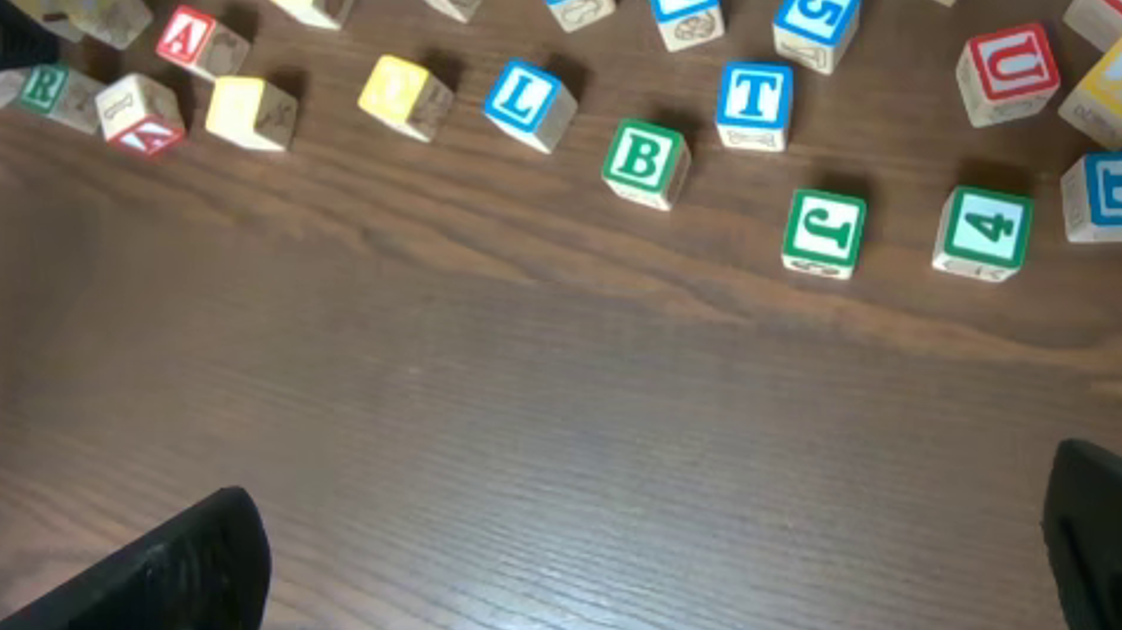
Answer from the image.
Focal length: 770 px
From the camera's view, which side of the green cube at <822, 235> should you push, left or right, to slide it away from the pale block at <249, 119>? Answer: left
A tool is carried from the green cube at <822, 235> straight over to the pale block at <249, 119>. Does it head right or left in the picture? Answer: left
